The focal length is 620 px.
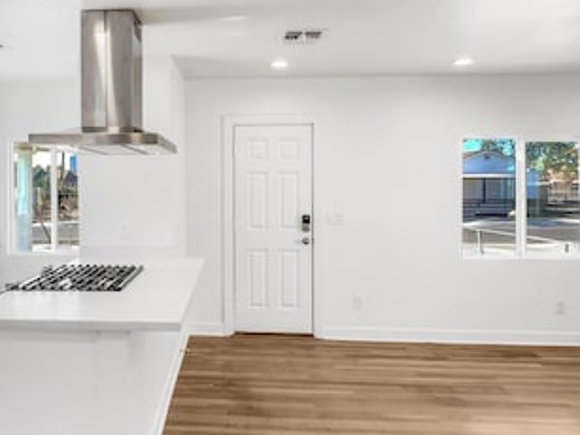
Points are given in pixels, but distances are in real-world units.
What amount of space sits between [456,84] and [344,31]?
2.17 m

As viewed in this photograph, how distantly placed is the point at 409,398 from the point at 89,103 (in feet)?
9.53

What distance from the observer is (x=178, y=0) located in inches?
125

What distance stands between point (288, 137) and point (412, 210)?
4.31 ft

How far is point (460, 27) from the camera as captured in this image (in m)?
4.03

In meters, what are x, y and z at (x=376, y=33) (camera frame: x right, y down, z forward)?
(0.54, -1.19, 4.08)

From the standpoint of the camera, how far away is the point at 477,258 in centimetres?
588

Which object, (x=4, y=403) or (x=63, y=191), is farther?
(x=63, y=191)

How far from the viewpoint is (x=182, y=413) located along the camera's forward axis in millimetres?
3942

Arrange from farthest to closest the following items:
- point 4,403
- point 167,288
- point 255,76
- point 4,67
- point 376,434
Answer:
1. point 255,76
2. point 4,67
3. point 376,434
4. point 167,288
5. point 4,403

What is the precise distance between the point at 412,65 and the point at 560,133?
62.5 inches

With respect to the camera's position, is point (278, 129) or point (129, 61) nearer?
point (129, 61)

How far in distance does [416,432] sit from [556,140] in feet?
10.8

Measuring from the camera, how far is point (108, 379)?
2.52 meters

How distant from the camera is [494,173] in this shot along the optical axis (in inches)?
234

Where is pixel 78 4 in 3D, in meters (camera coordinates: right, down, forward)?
(-1.12, -1.13, 3.12)

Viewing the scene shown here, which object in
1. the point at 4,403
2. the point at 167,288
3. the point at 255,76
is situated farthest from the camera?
the point at 255,76

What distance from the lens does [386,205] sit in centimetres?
586

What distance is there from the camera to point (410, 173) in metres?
5.86

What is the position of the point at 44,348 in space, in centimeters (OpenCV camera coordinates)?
(-104, 56, 251)

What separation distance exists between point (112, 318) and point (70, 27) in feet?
6.51

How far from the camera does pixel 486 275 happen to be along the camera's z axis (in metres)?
5.92

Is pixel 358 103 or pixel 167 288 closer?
pixel 167 288
